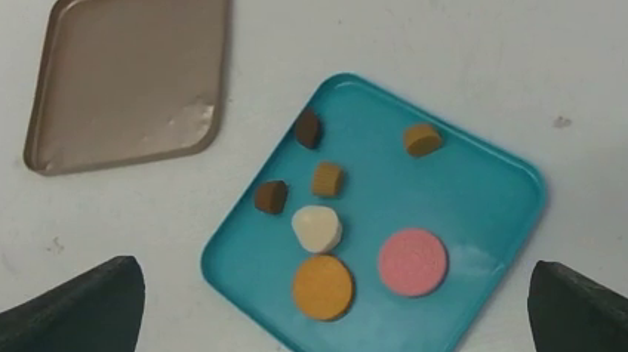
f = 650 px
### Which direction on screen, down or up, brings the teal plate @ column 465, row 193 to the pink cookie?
Down.

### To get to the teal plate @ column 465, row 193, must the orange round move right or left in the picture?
Right.

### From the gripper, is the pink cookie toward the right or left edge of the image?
Right.

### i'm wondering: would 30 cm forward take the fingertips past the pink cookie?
Yes.

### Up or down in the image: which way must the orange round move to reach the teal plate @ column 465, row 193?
Up.

